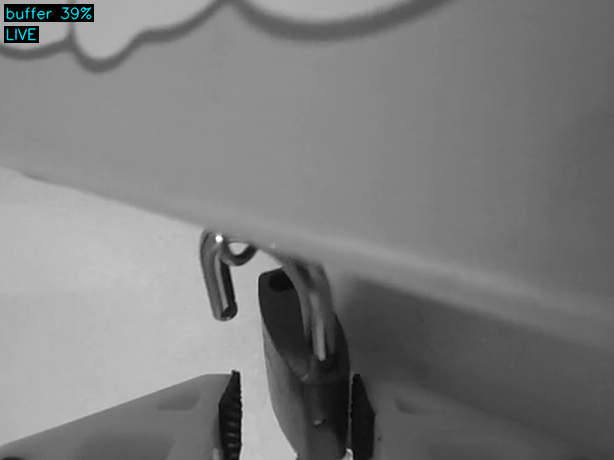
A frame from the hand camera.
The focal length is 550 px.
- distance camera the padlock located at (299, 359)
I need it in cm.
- The padlock located at (299, 359) sits about 8.7 cm away.
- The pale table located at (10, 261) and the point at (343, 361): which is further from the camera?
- It's the pale table located at (10, 261).
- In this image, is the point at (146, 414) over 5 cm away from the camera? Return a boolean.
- true
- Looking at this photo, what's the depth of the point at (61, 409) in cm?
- Maybe 17.1 cm.
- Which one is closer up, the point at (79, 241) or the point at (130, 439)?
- The point at (130, 439) is closer.
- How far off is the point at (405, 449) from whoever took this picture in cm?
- Depth: 6.9 cm.
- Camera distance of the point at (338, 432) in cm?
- The point at (338, 432) sits about 9.5 cm away.
